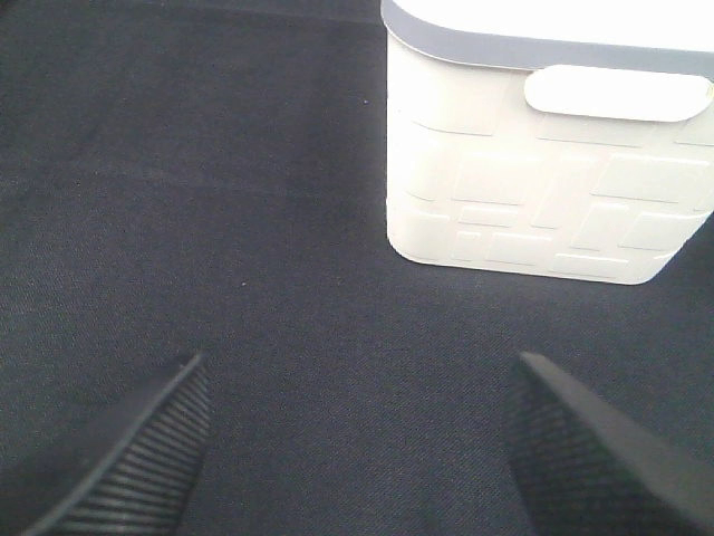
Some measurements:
Could you estimate how far the spot at column 244, row 441 is from the camera in centimeters? Around 35 cm.
What's the range from the camera to the spot at column 356, row 490 in centimeters? Around 33 cm.
Of the two, the spot at column 488, row 21 and the spot at column 455, row 513, which is closest to the camera? The spot at column 488, row 21.
What depth does the camera see the spot at column 358, row 54 at in centimeters? Around 60 cm.
The spot at column 221, row 136 or the spot at column 212, row 284, which one's closer? The spot at column 212, row 284.
Tell me how far it is between the spot at column 356, row 490 and the spot at column 488, row 21. Give it in centimeters. Around 27 cm.
